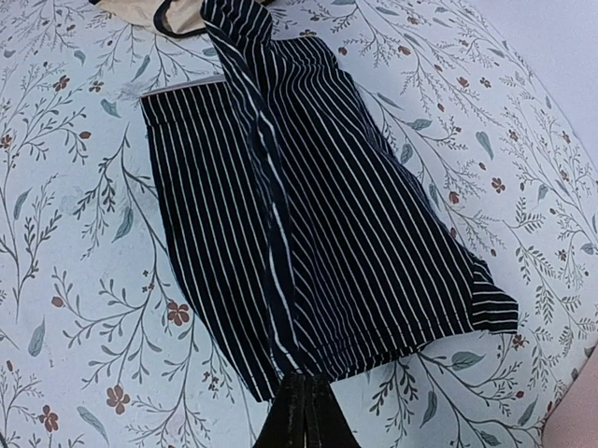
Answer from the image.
From the viewpoint of this photo, the spot at pixel (350,82) is 26.2 cm away.
The 3D distance between the spot at pixel (219,217) and the spot at pixel (434,276) comes to 14.6 cm.
The distance separating the spot at pixel (152,172) and the spot at pixel (367,309) is roughly 17.3 cm.
Judging by eye, the spot at pixel (367,309) is 19.2 cm from the camera.
